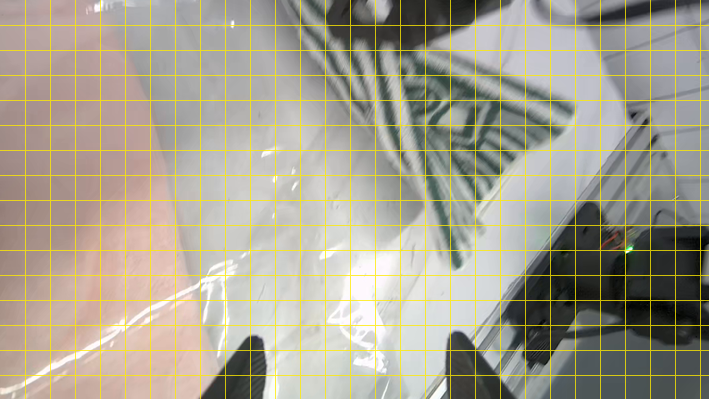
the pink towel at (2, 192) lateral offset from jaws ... left by 20 centimetres
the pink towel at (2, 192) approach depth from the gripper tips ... 11 centimetres
